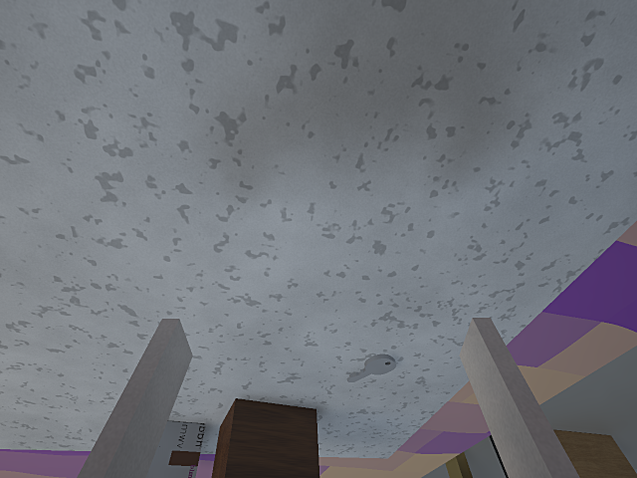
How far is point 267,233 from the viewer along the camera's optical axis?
6.06 inches

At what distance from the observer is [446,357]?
23.3cm

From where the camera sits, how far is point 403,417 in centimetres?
29.6

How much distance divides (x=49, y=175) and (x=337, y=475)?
1.399 ft

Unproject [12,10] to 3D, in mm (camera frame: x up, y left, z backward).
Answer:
(67, 90, -96)

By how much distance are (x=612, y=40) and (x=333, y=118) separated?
96mm

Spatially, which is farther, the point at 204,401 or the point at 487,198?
the point at 204,401

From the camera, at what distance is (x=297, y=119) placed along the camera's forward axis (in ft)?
0.396

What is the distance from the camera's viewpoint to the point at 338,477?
400 millimetres

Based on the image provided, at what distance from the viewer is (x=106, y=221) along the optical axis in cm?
14.5

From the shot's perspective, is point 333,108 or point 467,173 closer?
point 333,108

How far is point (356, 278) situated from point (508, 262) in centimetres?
8.1

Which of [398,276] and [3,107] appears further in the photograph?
[398,276]

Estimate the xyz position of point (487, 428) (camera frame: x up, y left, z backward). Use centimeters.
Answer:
(-18.7, -16.7, -32.5)

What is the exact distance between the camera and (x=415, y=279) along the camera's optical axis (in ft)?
0.590

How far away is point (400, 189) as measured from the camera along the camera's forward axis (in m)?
0.143

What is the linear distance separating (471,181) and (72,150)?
160 millimetres
